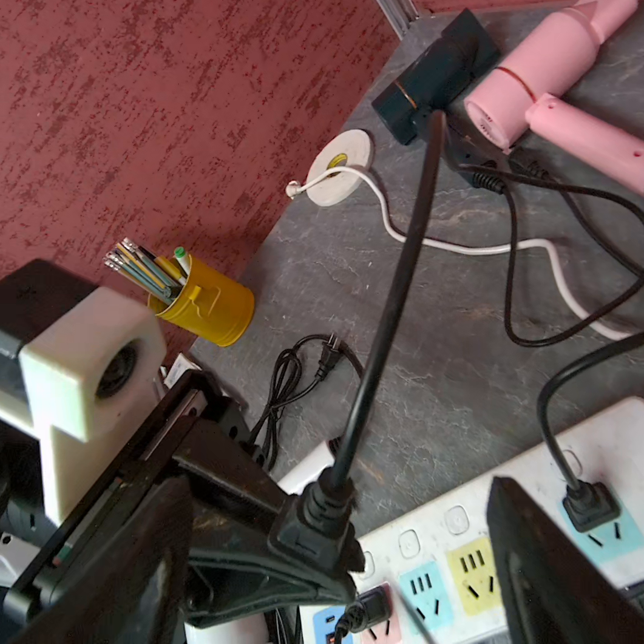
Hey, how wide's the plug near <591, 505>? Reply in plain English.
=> Around 0.03 m, I'd say.
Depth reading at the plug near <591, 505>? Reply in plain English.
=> Estimated at 0.24 m.
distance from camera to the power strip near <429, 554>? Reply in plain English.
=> 0.29 m, roughly.
